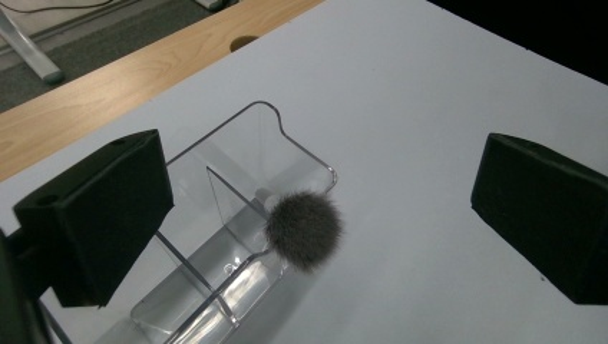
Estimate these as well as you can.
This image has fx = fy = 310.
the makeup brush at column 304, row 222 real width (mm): 26
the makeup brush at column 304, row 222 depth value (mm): 103
